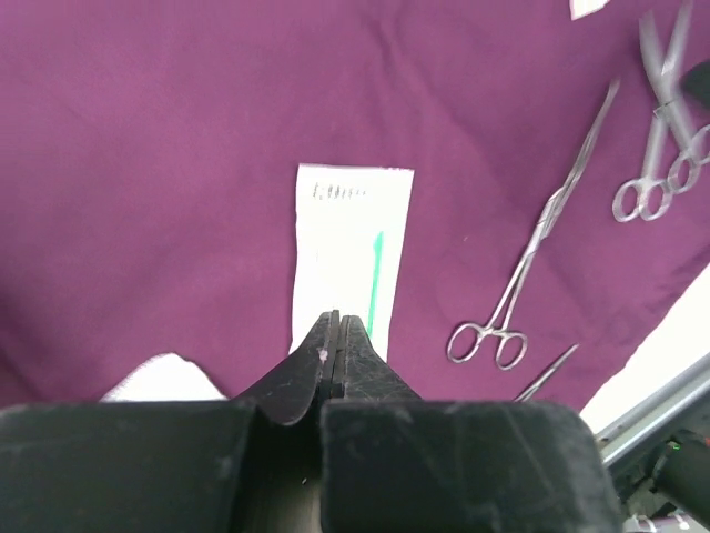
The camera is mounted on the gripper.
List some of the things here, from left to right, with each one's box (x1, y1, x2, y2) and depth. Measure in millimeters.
- white suture packet: [290, 164, 414, 361], 226 mm
- long silver forceps: [446, 80, 619, 371], 287 mm
- long silver forceps: [612, 114, 673, 222], 297 mm
- black plastic part: [656, 440, 710, 529], 374 mm

